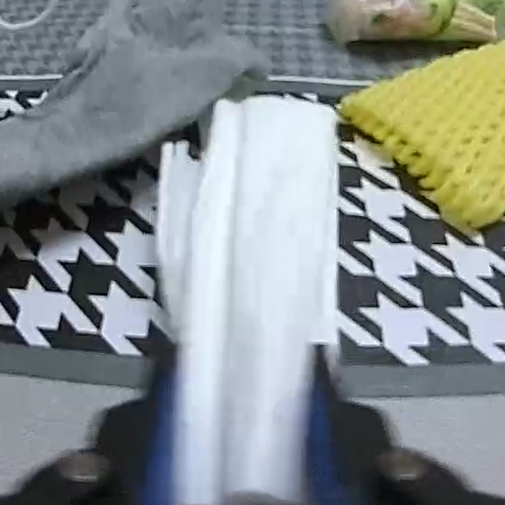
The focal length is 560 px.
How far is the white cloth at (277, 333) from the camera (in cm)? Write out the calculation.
Real size: about 3.6 cm
Edge pixels: (174, 332), (335, 335)
Apparent size = sqrt((335 - 174)^2 + (335 - 332)^2) = 161 px
Distance from the camera = focal length * real size / apparent size = 560 * 3.6 / 161 = 12.5 cm
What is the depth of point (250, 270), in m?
0.130
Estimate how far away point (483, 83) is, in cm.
19.8
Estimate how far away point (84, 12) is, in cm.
26.8
